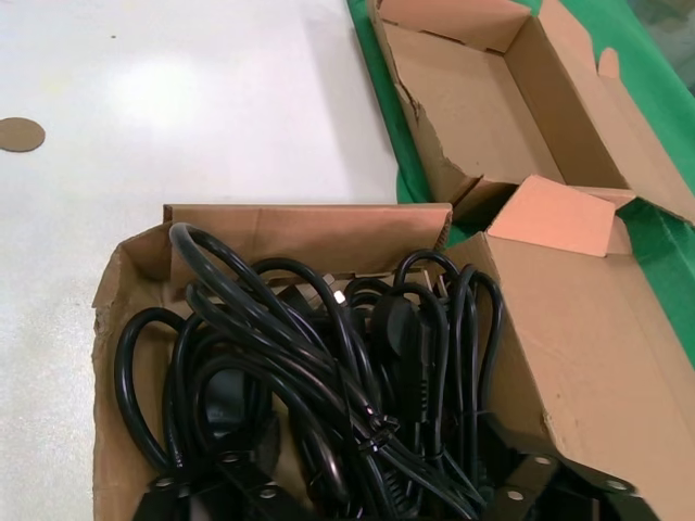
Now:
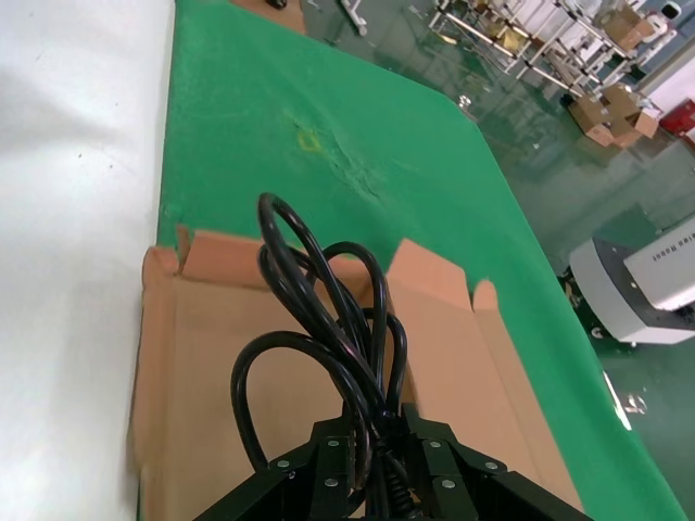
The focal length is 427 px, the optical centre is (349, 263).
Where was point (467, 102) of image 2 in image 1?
out of view
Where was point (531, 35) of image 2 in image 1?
out of view
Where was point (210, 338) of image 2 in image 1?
[408, 62]
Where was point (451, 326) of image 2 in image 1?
[585, 78]
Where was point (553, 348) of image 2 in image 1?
[672, 113]
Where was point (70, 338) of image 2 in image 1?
[315, 52]
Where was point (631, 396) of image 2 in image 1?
out of view
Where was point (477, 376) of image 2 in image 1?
[611, 118]
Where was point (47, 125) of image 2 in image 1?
out of view
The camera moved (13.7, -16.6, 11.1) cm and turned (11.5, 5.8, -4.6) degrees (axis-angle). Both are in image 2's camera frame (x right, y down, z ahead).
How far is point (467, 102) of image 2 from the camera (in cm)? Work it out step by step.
Same point in image 1: out of view, so can't triangulate
Depth ≈ 335.5 cm
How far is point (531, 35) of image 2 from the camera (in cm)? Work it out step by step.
Same point in image 1: out of view, so can't triangulate
Depth ≈ 415.6 cm
